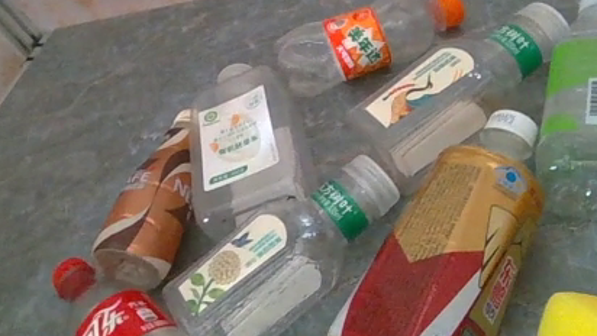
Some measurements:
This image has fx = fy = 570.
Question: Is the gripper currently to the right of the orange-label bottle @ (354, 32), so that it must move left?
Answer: no

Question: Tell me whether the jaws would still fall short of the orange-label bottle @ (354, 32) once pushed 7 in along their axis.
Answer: yes

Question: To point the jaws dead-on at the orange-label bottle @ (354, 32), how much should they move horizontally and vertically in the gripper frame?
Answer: right 3.1 in, then down 2.9 in

